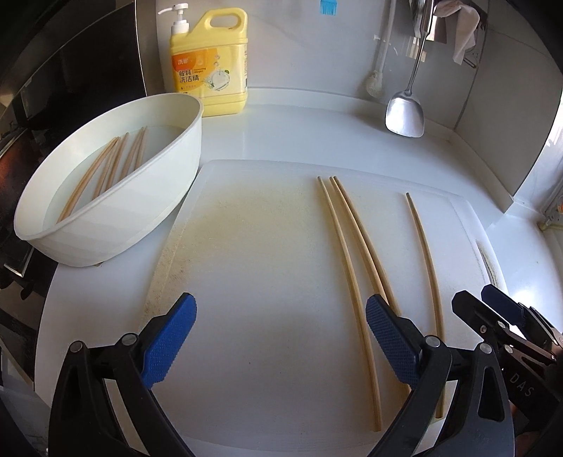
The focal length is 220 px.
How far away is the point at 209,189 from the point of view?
21.2 cm

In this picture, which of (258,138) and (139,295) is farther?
(258,138)

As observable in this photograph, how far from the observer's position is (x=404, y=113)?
326 mm

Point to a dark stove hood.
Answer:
[70, 70]

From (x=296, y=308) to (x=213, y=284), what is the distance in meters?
0.063

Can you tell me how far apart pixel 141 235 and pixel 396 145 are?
1.362ft

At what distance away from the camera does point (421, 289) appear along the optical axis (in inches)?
6.09

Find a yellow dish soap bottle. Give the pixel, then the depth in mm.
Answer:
[209,60], 258 mm

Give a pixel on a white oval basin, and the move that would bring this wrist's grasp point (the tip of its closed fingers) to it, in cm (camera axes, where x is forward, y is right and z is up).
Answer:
[116, 211], offset (-0.4, -12.3, 5.2)

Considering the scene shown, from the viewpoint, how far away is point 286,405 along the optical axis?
103mm

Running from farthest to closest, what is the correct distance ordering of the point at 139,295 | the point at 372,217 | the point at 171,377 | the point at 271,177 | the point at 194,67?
1. the point at 194,67
2. the point at 271,177
3. the point at 372,217
4. the point at 139,295
5. the point at 171,377

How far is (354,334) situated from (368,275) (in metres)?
0.050

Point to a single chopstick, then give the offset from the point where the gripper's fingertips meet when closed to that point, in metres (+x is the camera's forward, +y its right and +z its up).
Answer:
(428, 260), offset (0.041, 0.140, 0.010)

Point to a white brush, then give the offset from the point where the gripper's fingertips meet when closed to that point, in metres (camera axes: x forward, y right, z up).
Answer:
(377,81), offset (0.203, 0.200, 0.356)

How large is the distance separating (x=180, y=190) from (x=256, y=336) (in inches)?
5.94

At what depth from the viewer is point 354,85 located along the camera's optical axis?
0.363 metres

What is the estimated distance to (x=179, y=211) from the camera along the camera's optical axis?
0.627 ft

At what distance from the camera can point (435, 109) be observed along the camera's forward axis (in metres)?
0.368

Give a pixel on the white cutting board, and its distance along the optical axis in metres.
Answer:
[267, 281], 0.155 metres

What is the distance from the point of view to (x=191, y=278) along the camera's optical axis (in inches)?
5.99

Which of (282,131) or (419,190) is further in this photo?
(282,131)

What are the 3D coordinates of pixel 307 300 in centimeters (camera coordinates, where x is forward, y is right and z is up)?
(14.8, 1.9, -4.7)

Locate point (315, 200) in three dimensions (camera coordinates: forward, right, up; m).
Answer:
(0.209, 0.034, 0.034)
